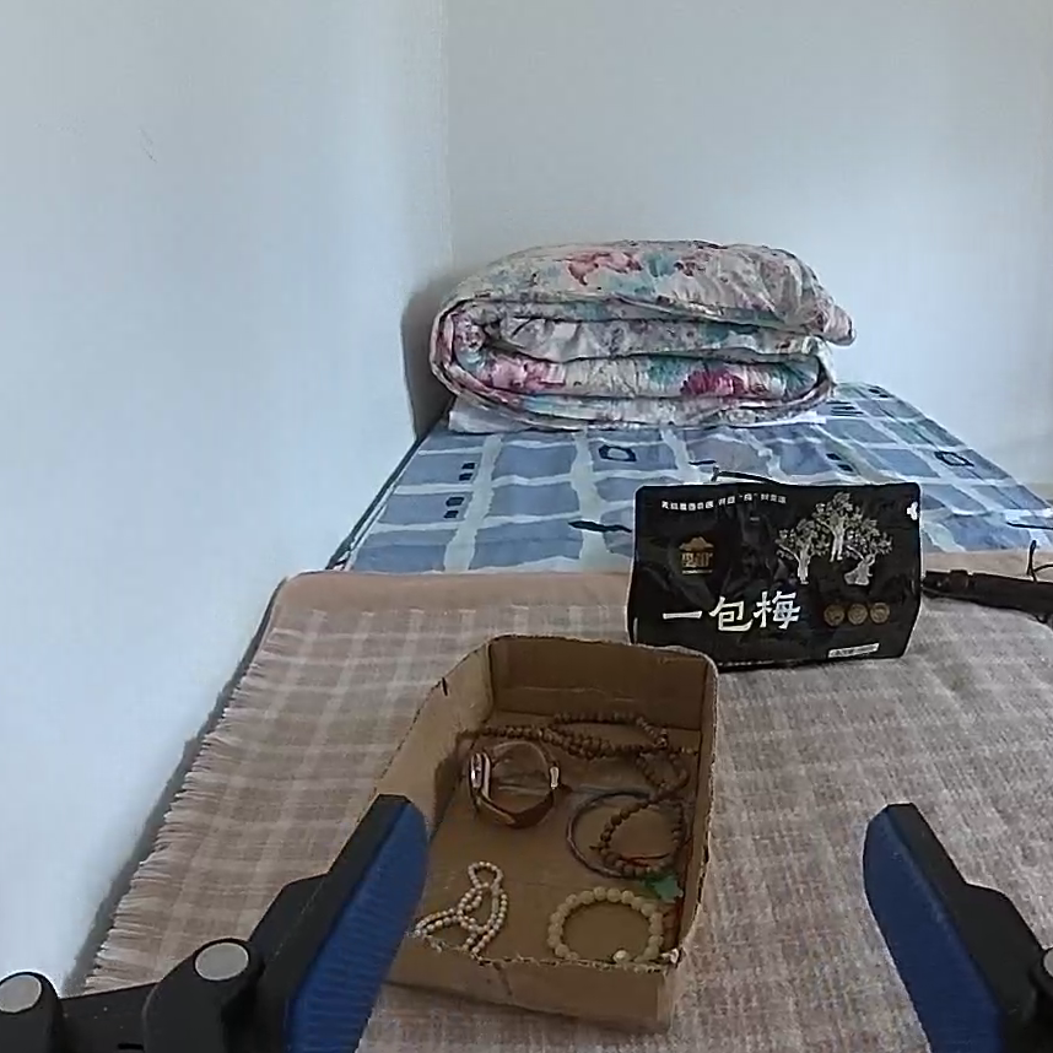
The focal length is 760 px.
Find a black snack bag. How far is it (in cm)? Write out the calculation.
Position in the image: (777, 576)
Edges: (771, 667), (782, 482)
Apparent size = √((782 − 771)² + (667 − 482)²) = 185 px
Real size ≈ 14.5 cm
Distance from the camera = focal length × real size / apparent size = 760 × 14.5 / 185 = 59.6 cm
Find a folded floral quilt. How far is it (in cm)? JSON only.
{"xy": [636, 345], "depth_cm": 124.7}
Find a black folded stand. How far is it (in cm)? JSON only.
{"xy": [1022, 590], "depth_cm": 68.6}
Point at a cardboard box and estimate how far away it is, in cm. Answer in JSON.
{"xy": [556, 811], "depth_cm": 45.2}
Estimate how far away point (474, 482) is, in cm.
106.0
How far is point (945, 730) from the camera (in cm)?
52.4
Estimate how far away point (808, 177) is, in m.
1.529
